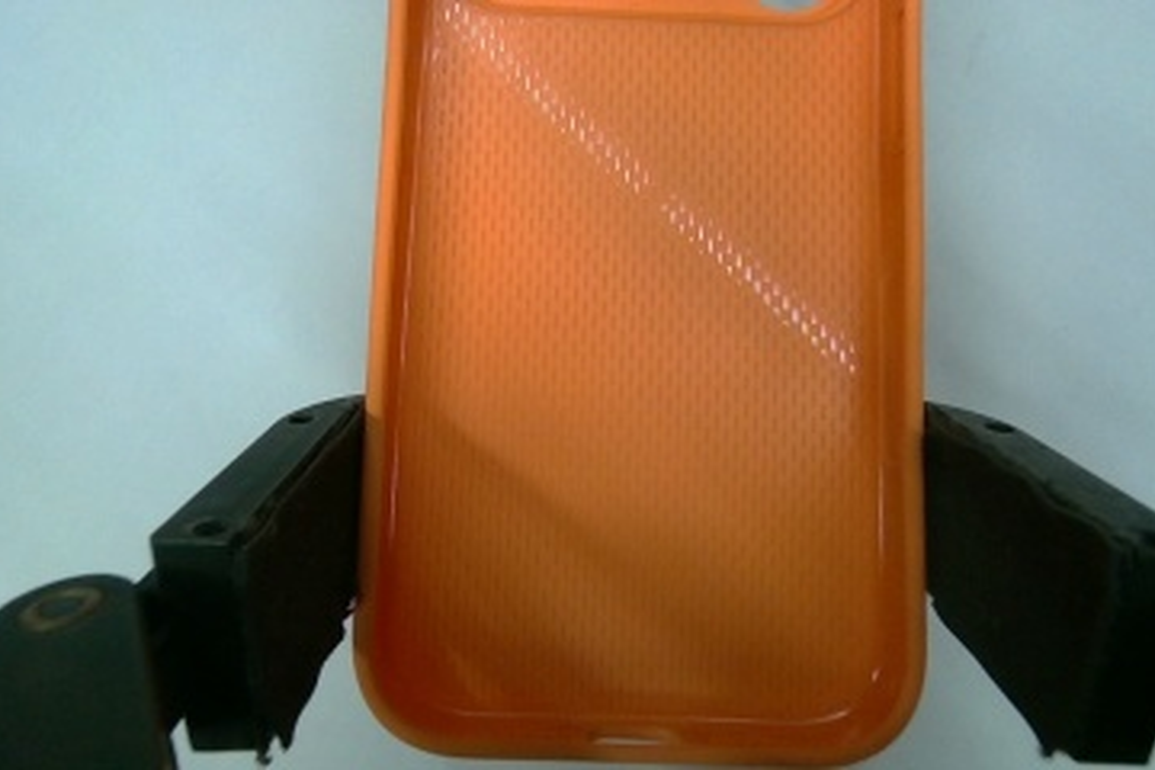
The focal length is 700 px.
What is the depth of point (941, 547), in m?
0.082
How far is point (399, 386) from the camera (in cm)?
9.0
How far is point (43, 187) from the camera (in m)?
0.148
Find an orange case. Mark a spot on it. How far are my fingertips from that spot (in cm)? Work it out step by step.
Where the fingertips would meet: at (623, 425), depth: about 11.2 cm
Orange case: at (640, 585), depth: about 8.7 cm
Forward = object depth - fingertip depth = 8.7 - 11.2 = -2.5 cm
Right of the fingertips: about 0.0 cm
Down from the fingertips: about 1.8 cm
Straight-line distance = sqrt(forward^2 + right^2 + down^2) = sqrt((-2.5)^2 + 0.0^2 + 1.8^2) = 3.1 cm
